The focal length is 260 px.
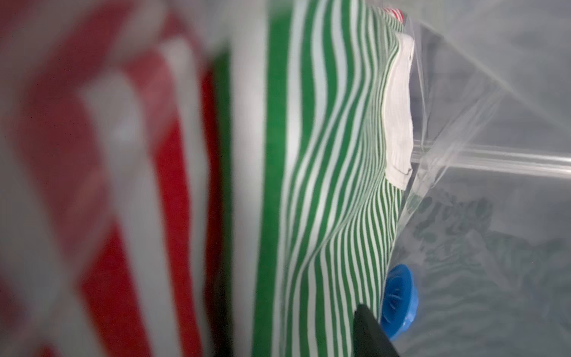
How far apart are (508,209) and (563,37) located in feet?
0.996

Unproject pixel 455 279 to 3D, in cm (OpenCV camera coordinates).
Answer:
(32.7, 18.1, 47.0)

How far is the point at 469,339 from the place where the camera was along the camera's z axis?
42.3 cm

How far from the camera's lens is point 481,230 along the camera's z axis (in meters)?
0.492

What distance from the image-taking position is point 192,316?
0.072 m

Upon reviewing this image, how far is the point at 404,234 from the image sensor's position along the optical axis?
0.544 metres

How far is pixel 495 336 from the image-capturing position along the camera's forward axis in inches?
16.18

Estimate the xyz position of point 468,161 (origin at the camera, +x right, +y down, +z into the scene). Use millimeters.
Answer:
(422, -37, 557)

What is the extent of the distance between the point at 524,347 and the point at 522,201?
0.253m

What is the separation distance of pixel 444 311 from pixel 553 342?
6.07 inches

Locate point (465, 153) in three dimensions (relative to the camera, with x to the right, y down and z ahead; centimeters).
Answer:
(41.7, -5.6, 55.9)

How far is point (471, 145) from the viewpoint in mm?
544

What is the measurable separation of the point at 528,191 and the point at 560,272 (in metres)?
0.150

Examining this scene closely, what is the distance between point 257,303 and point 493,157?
65.9 cm

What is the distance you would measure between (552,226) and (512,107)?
0.745 feet

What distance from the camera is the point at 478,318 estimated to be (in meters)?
0.432

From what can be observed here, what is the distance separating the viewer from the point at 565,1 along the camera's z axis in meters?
0.291

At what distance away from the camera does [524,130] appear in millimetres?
462

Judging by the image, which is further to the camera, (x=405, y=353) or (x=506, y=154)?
(x=506, y=154)
